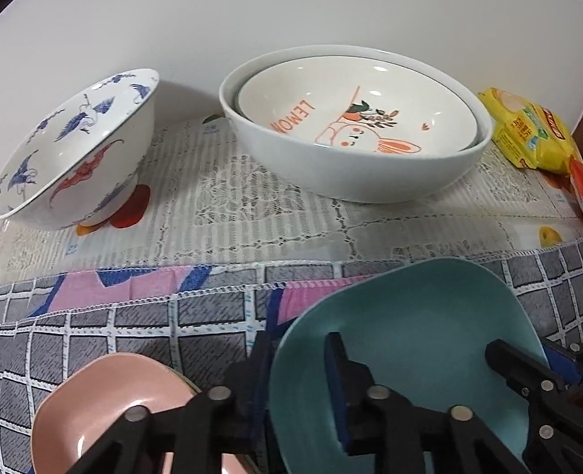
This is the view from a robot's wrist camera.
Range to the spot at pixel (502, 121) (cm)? 21.9 centimeters.
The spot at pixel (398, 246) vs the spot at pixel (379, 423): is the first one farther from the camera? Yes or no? Yes.
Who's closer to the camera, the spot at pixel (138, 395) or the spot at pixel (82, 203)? The spot at pixel (138, 395).
